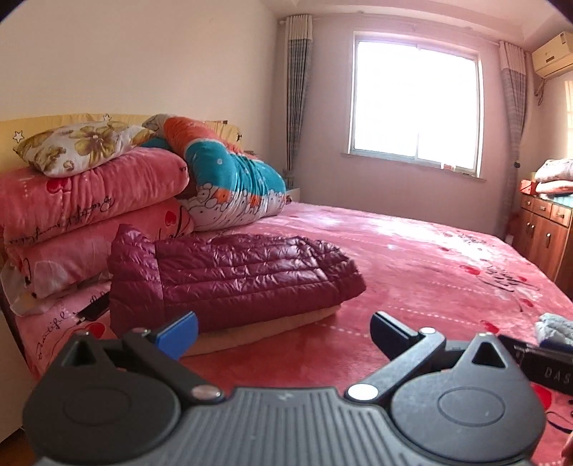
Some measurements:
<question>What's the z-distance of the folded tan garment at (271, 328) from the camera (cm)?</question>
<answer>That's 48.9 cm.</answer>
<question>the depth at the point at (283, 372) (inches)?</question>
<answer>It's roughly 15.9 in from the lens.</answer>
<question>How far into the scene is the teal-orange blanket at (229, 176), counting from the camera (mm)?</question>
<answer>935 mm or so.</answer>
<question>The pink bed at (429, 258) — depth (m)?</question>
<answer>The pink bed at (429, 258) sits about 0.876 m away.</answer>
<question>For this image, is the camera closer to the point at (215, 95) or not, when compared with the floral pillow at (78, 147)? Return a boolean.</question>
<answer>False</answer>
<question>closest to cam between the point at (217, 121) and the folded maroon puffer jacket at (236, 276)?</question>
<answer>That would be the folded maroon puffer jacket at (236, 276).</answer>
